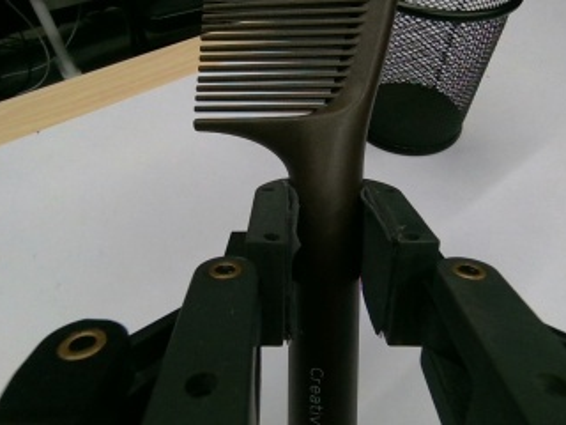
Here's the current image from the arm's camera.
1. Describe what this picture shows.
A two-jawed gripper is holding a dark comb by its handle, with a mesh container behind it.
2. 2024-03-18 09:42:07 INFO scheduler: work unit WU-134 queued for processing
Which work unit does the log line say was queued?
The log line says work unit WU-134 was queued.
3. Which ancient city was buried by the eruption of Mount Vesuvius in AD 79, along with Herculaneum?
Pompeii
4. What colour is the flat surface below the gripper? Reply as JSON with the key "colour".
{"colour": "white"}
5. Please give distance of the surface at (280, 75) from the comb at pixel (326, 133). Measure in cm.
2.1
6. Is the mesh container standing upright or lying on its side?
The mesh container is standing upright.
